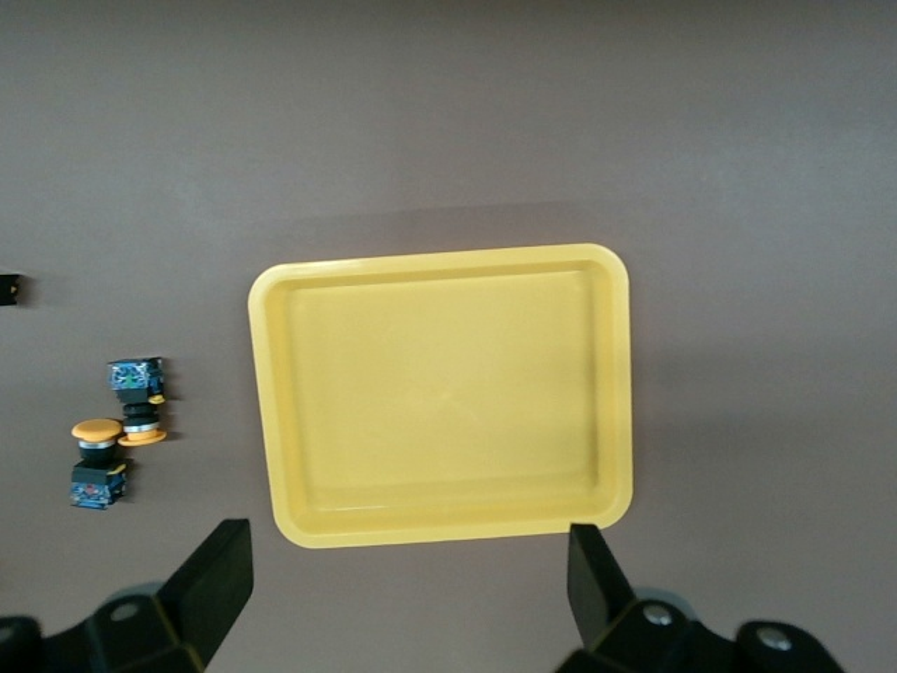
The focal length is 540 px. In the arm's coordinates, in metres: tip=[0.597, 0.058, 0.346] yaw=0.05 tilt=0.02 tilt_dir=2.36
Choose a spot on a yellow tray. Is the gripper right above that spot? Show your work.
Yellow tray: pixel (443, 393)
Spot straight below the gripper: (441, 363)
Error right in the image ≈ 0.002 m
Error up in the image ≈ -0.028 m
Image right, in the arm's axes = (cos(yaw), sin(yaw)) = (cos(0.05), sin(0.05)) = (0.999, 0.050)
Image up, in the arm's axes = (-sin(yaw), cos(yaw)) = (-0.050, 0.999)
Move = error right × image right + error up × image up = 0.002 × (0.999, 0.050) + (-0.028) × (-0.050, 0.999) = (0.003, -0.028) m
Target = tip + move = (0.597, 0.058) + (0.003, -0.028) = (0.600, 0.030) m
Distance to move = √(0.003² + (-0.028)²) = 0.028 m
Lined up (within 0.02 m)? 0.028 ≥ 0.02, so no
